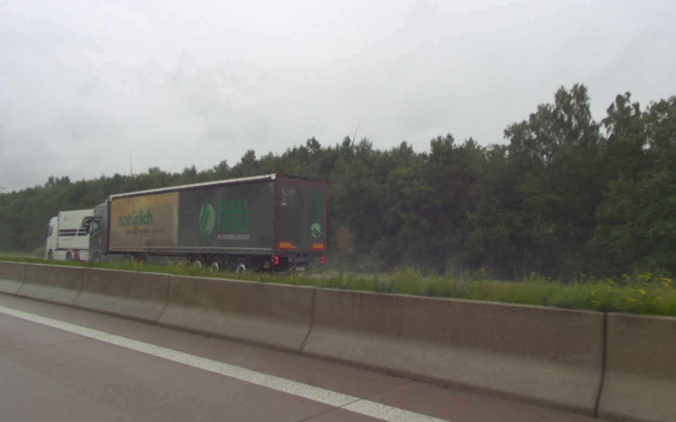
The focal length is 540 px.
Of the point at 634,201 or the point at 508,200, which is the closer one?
the point at 634,201

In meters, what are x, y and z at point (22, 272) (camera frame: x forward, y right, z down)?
(14.11, -7.85, 1.51)

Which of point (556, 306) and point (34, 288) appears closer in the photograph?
point (556, 306)

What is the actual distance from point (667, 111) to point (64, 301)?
55.0 metres

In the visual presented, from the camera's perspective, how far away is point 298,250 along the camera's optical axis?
60.7ft

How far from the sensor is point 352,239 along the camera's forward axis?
19.7 metres

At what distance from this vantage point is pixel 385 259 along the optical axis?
1950 cm

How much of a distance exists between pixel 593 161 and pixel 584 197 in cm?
448

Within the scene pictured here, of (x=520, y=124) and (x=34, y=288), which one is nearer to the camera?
(x=34, y=288)

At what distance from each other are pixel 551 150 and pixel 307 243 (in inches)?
1642

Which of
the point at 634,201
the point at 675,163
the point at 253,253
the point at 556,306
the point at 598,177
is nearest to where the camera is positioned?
the point at 556,306

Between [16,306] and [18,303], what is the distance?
154mm

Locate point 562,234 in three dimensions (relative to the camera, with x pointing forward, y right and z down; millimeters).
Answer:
(51032, 21729, 2254)

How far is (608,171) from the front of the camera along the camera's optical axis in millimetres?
56295

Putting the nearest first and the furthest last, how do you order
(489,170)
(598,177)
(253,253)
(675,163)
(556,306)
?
(556,306) < (253,253) < (675,163) < (489,170) < (598,177)

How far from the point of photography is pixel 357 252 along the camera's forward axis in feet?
63.5

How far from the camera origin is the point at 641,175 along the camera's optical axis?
162 feet

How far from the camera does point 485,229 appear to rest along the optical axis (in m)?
50.2

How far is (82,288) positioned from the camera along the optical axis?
11.4 metres

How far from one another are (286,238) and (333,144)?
350 centimetres

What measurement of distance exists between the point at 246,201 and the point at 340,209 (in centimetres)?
425

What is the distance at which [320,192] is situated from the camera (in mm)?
18266

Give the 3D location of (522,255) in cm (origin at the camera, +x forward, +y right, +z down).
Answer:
(5138, 1788, 419)
